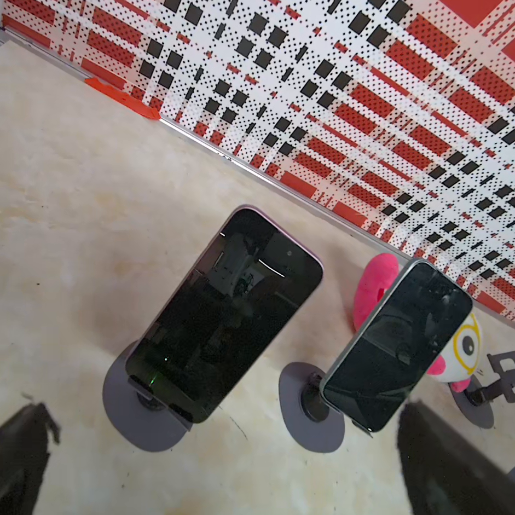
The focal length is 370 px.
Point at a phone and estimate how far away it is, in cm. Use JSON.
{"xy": [254, 277], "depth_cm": 23.9}
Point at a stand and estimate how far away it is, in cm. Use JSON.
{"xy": [151, 427], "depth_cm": 30.4}
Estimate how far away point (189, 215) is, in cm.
46.5
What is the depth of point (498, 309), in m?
0.766
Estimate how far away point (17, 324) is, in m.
0.300
